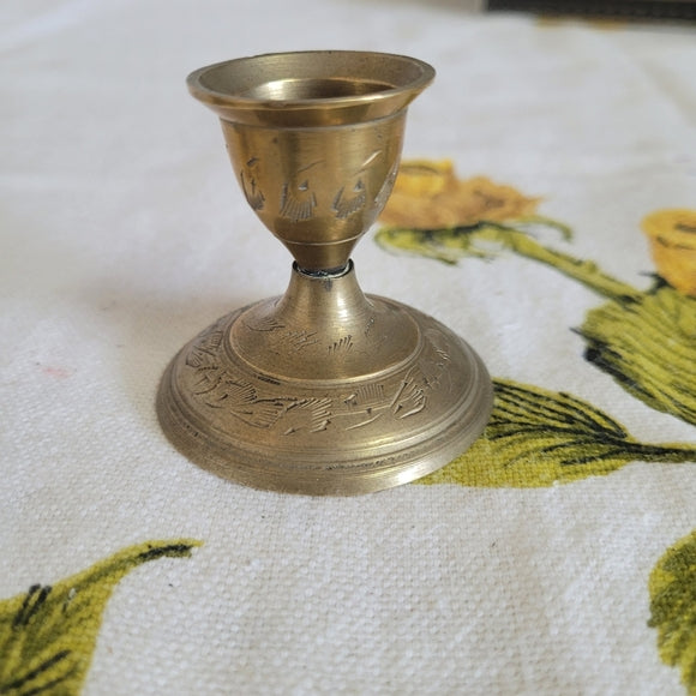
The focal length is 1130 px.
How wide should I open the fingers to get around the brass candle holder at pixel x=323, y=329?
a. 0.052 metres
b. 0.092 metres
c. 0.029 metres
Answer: a. 0.052 metres
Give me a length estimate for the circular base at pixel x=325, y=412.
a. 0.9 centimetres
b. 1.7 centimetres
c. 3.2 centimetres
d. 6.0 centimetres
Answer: d. 6.0 centimetres
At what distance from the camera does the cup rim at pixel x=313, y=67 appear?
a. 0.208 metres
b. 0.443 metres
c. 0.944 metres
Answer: a. 0.208 metres
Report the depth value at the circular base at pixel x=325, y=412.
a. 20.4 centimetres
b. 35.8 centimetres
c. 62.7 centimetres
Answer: a. 20.4 centimetres
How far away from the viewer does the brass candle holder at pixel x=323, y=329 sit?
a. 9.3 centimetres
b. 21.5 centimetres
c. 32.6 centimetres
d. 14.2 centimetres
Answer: b. 21.5 centimetres
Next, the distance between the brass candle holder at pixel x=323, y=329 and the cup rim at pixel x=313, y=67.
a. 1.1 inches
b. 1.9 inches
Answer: b. 1.9 inches
